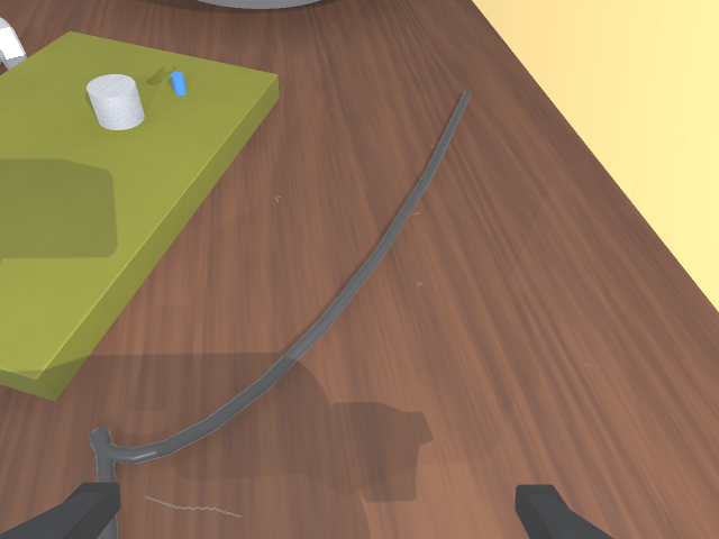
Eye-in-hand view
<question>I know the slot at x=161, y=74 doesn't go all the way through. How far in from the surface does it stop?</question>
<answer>0.4 cm.</answer>
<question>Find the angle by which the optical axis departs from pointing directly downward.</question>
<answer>41 degrees.</answer>
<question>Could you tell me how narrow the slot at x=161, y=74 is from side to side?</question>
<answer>0.8 cm.</answer>
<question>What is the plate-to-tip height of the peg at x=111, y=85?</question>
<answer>1.7 cm.</answer>
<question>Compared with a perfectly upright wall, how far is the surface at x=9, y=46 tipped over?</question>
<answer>30 degrees.</answer>
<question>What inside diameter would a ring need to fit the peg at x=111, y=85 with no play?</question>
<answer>2.1 cm.</answer>
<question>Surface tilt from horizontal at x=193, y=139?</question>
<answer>0 degrees.</answer>
